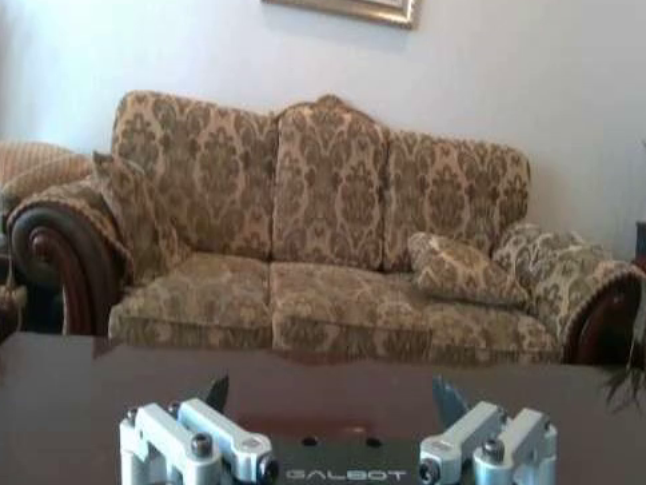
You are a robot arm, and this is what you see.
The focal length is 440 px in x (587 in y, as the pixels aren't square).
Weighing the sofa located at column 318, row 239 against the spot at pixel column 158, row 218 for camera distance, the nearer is the spot at pixel column 158, row 218.
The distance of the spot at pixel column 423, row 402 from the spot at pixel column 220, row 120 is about 1.41 meters.
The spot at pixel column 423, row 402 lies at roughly 0.94 meters from the camera.
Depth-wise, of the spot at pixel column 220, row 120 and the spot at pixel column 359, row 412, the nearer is the spot at pixel column 359, row 412.
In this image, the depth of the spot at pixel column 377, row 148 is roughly 2.09 meters.
